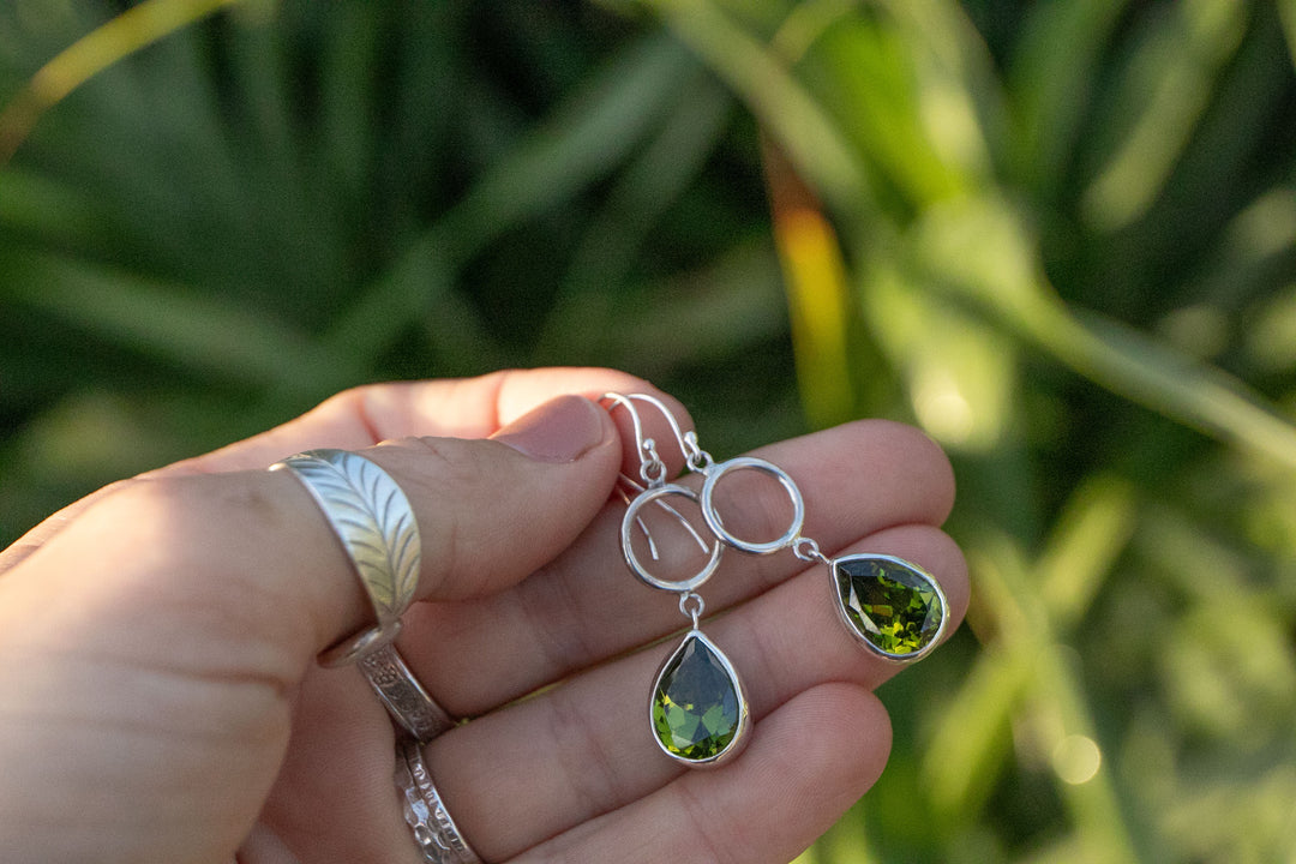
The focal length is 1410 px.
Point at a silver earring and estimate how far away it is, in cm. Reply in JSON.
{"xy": [697, 661], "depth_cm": 16.6}
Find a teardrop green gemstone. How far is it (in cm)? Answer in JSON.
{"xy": [696, 702], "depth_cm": 16.2}
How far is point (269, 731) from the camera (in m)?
0.144
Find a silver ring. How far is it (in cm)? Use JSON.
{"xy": [366, 538], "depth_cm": 14.7}
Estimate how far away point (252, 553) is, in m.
0.142
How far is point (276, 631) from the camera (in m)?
0.142
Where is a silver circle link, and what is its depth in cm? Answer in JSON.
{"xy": [635, 558], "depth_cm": 17.4}
